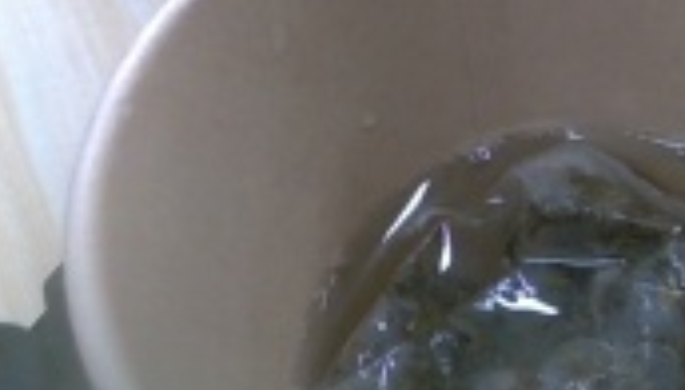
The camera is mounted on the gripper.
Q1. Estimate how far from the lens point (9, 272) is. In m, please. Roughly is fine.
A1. Roughly 0.18 m from the viewpoint.

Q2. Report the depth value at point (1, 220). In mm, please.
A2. 188 mm from the camera.

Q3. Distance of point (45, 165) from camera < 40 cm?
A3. Yes

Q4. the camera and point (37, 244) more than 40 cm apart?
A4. No

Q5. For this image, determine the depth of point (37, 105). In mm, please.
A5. Close to 210 mm.

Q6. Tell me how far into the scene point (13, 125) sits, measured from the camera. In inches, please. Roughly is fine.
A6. It's about 8 in away.

